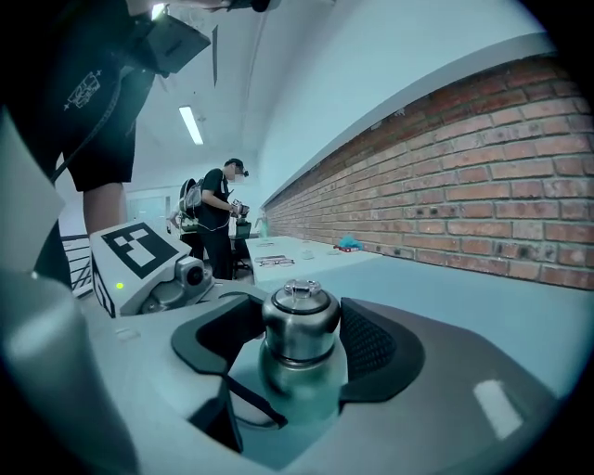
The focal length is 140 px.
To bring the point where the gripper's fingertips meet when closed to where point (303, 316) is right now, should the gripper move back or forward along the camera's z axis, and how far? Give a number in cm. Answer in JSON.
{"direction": "back", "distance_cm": 3.8}

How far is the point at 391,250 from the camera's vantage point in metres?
0.57

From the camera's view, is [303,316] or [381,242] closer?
[303,316]

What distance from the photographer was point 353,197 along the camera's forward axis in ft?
2.56

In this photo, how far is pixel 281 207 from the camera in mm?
2174

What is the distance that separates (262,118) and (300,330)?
3.27 meters

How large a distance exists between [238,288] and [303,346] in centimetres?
10.0

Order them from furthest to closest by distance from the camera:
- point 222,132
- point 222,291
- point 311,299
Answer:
point 222,132 → point 222,291 → point 311,299

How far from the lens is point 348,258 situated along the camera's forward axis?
630 mm

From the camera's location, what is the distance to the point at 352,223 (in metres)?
0.81

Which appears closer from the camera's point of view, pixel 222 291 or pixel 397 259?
pixel 222 291

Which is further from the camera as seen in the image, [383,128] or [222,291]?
[383,128]

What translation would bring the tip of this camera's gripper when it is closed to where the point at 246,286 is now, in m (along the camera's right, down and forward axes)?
(-0.051, 0.007, 0.043)

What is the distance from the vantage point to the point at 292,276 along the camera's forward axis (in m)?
0.47

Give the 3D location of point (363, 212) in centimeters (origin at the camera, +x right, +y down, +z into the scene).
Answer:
(36.3, -11.4, 72.0)

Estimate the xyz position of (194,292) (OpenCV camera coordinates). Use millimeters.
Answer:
(-94, 54, 106)

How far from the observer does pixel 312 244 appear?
1.07 metres

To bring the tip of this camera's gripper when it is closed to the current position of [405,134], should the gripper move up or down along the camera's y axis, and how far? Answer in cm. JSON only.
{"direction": "up", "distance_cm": 47.3}

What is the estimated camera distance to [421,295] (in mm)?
259

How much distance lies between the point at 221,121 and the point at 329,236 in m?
3.10

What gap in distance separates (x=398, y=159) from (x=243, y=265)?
9.036ft

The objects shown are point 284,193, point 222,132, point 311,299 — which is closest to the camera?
point 311,299

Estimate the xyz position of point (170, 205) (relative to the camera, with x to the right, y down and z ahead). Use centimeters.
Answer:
(-323.4, -71.8, 281.0)

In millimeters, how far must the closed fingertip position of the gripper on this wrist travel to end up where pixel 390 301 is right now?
302

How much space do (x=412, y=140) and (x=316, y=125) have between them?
0.65 m

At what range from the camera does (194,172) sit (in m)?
2.97

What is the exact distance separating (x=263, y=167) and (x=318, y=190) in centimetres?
213.0
